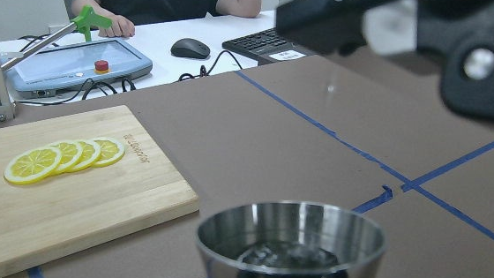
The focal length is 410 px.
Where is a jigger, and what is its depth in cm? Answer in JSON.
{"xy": [290, 274], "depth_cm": 9.0}
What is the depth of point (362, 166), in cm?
51.6
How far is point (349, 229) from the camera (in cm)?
13.3
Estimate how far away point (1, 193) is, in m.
0.40
